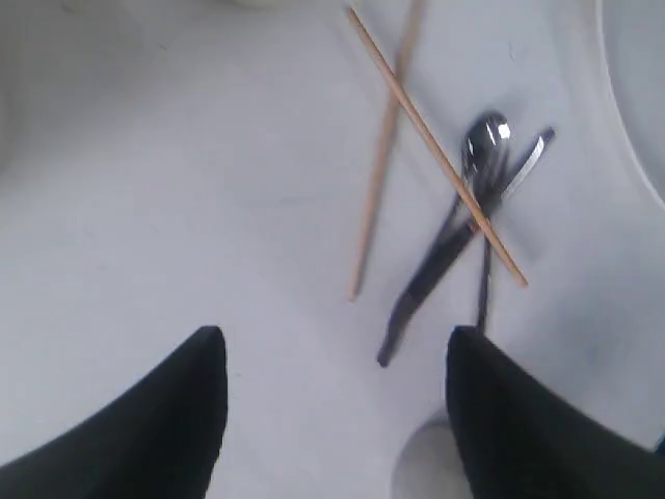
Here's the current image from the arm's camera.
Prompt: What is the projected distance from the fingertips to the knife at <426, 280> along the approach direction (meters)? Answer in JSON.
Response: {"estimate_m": 0.215}

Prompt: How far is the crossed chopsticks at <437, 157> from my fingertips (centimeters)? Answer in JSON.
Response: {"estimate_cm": 26.6}

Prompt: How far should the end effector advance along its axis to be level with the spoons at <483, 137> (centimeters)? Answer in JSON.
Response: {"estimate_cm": 27.2}

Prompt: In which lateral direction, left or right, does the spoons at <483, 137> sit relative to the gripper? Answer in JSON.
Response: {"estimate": "right"}

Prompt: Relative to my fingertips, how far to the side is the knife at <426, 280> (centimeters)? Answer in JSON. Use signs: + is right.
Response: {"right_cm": 6.4}

